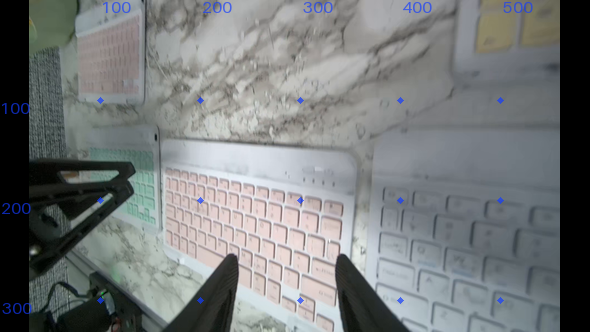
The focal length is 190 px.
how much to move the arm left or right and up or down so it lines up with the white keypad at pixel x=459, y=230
right: 103 millimeters, up: 4 millimeters

